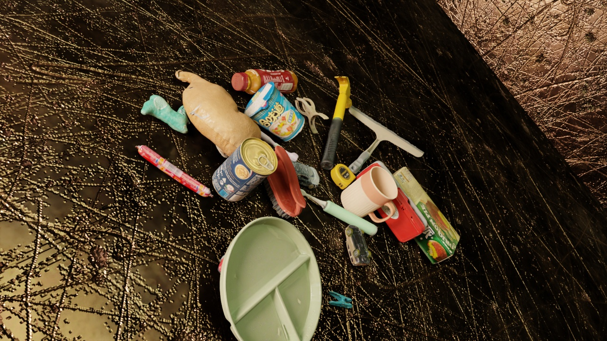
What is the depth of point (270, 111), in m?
0.908
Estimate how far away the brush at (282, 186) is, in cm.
86.7
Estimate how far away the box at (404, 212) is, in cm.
105.6
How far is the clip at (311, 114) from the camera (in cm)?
108.8
